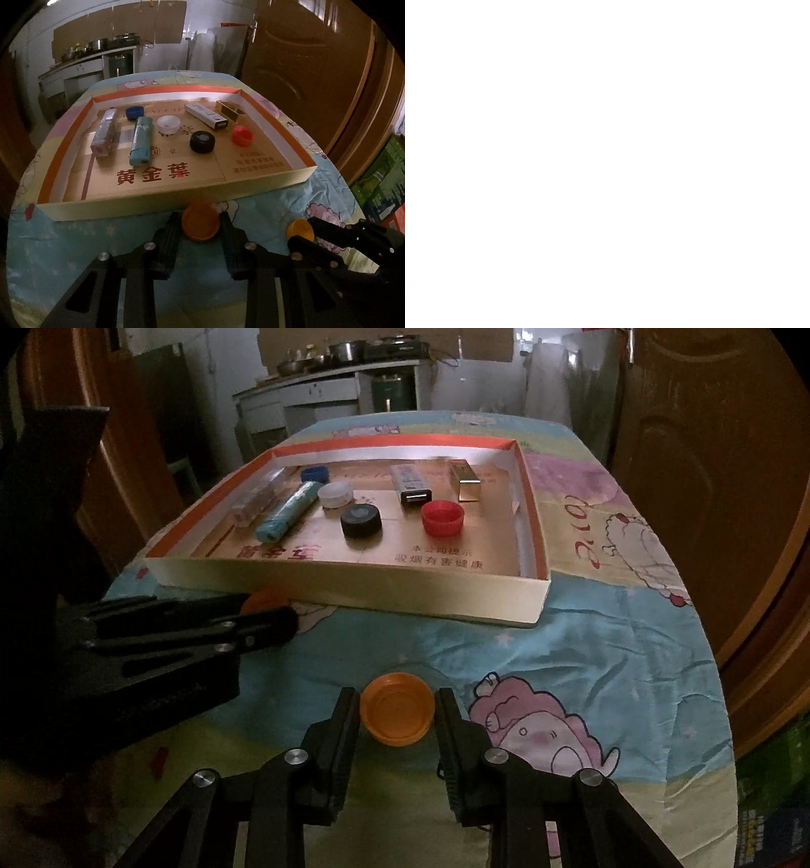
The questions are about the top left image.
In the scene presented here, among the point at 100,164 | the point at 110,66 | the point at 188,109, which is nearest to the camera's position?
the point at 100,164

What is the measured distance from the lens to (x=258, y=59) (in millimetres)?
708

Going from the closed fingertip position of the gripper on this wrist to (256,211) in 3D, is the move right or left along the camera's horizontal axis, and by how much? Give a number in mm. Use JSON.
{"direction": "right", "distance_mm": 53}

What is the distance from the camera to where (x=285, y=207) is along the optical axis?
14.4 cm

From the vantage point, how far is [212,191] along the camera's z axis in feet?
0.396

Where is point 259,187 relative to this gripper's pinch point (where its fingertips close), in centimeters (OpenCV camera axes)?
(5.6, -2.4, 0.9)

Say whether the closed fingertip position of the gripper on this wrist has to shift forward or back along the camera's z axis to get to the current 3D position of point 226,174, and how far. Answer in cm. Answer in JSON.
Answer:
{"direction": "forward", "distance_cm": 3.3}

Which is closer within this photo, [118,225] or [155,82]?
[118,225]

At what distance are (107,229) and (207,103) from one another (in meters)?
0.265

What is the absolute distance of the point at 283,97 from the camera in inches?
23.81

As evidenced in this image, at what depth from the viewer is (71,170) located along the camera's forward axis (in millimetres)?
139

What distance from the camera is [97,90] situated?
0.334m

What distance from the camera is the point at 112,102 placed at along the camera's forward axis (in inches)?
9.08

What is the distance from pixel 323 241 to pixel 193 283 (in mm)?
142

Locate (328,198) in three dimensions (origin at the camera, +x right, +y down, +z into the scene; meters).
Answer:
(0.179, 0.030, 0.162)

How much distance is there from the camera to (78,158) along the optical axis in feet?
0.499

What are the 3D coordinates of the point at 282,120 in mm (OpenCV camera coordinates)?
(180, -123, 291)

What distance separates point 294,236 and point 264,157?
0.113 m

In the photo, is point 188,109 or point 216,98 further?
point 216,98

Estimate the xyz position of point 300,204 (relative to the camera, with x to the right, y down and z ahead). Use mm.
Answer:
(113, 32, 149)

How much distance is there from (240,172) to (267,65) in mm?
854

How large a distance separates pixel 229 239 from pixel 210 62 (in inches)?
58.17

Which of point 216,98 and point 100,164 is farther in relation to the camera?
point 216,98

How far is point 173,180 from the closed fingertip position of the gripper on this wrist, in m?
0.046

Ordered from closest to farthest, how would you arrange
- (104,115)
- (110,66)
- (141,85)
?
(104,115)
(141,85)
(110,66)

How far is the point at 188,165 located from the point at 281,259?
0.127 m

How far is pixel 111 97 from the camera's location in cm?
22.4
